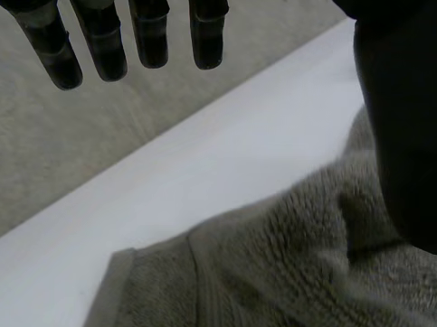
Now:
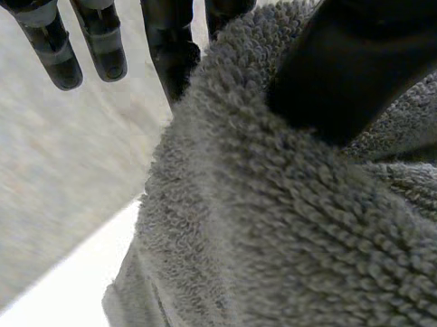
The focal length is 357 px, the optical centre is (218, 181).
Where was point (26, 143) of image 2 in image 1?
[26, 91]
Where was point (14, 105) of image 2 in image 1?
[18, 54]
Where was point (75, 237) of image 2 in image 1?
[64, 184]
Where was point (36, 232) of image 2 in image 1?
[29, 175]
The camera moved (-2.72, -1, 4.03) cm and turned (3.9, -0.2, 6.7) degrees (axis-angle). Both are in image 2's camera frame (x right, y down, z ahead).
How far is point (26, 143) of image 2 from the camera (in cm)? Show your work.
Match in image 1: (26, 91)
Lens distortion: small
Without the rotation = (26, 91) rotated by (-3.9, 0.2, -6.7) degrees = (22, 139)
Parallax in x = 22 - 26 = -4 px, too small to triangulate
Depth ~ 46.6 cm
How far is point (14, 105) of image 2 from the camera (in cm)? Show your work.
Match in image 1: (18, 54)
Lens distortion: small
Without the rotation = (18, 54) rotated by (-3.9, 0.2, -6.7) degrees = (12, 104)
Parallax in x = 12 - 14 = -2 px, too small to triangulate
Depth ~ 45.8 cm
